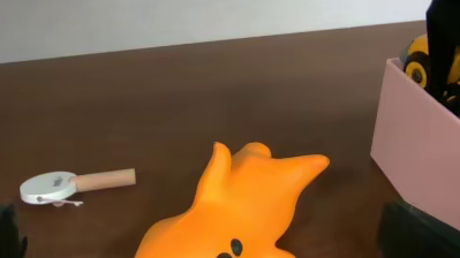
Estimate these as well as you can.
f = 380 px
<question>From the camera's view, to sweep the tan wooden handle near (117, 179) away from the gripper, do you sweep to the right?</question>
<answer>no</answer>
<question>With the camera looking straight north, which compass direction, east or west, leads from the orange toy near (206, 245) toward the tan wooden handle near (117, 179)?</question>
<answer>west</answer>
